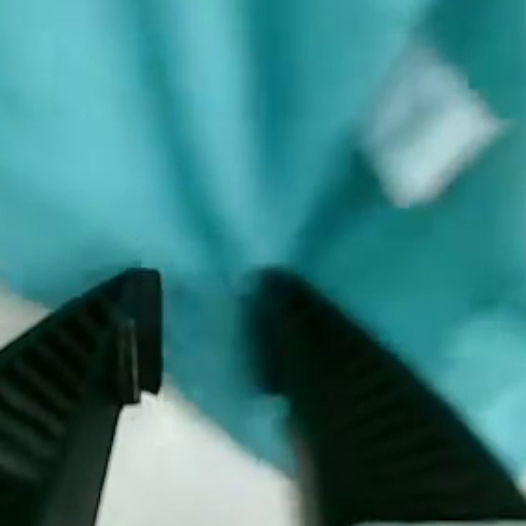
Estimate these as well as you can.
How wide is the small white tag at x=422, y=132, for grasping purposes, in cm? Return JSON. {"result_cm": 1.9}
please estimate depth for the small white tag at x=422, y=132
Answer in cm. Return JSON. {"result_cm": 12.6}
